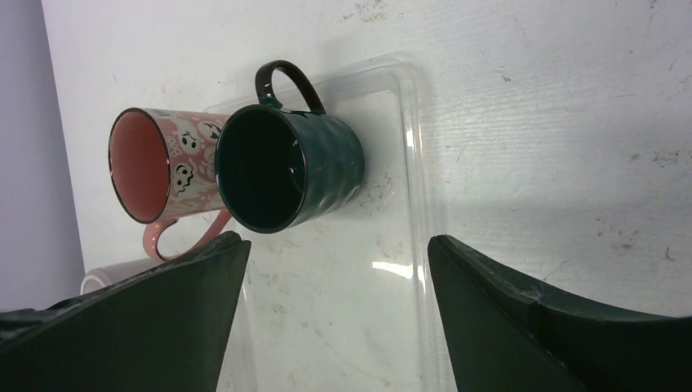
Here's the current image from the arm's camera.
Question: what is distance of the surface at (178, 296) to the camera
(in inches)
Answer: ~3.5in

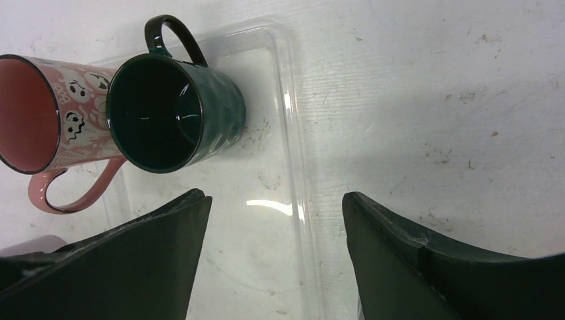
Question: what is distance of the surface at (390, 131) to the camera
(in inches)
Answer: ~9.8in

